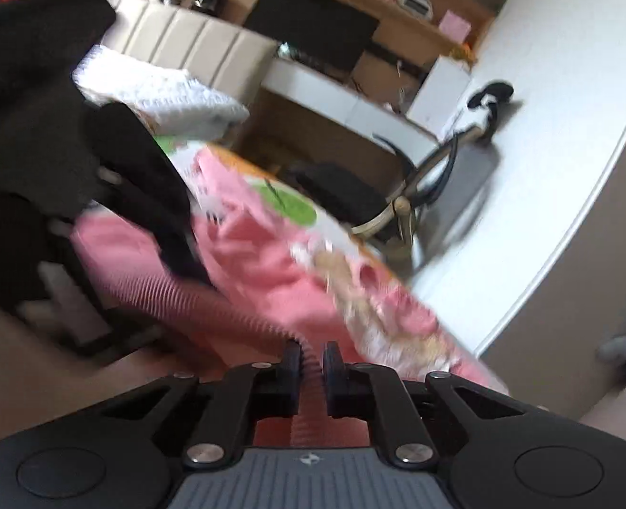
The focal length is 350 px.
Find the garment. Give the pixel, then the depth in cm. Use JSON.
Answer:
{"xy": [267, 267], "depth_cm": 35.1}

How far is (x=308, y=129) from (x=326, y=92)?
0.446 meters

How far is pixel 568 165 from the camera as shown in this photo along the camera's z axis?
0.690 metres

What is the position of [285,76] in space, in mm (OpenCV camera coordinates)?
(-132, -857, 1554)

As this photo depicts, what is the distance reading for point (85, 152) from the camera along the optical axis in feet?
0.474

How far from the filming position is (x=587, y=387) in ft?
2.515

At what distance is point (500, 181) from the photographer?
3.252 feet

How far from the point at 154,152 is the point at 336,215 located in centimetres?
106.3

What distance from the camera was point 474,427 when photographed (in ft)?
0.200

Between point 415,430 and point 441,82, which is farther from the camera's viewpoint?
point 441,82

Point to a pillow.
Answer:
[163,91]

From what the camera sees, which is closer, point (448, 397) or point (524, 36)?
point (448, 397)

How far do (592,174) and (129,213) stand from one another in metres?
0.860

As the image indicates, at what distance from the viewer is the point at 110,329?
13.6 cm

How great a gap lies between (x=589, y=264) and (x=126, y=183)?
0.859 m

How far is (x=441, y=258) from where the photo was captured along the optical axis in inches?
45.74

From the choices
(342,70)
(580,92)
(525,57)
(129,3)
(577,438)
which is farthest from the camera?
(342,70)

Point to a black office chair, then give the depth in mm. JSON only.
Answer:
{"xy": [400, 210], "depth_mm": 1064}

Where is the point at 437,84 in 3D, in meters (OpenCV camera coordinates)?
(0.654, -0.902, 1.636)

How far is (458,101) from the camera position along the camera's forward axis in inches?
65.16
